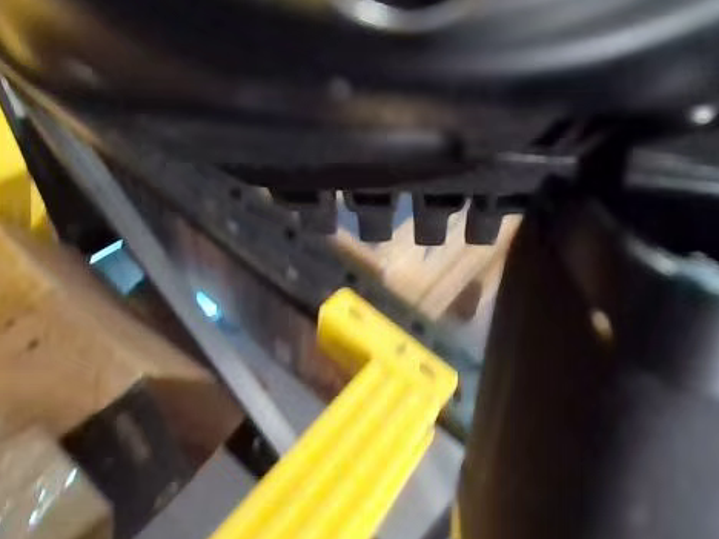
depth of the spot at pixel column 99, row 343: 45.0cm
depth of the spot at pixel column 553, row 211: 5.9cm
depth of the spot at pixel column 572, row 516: 6.1cm
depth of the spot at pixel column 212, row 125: 5.6cm
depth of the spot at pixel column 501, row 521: 7.4cm
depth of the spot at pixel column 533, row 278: 6.3cm
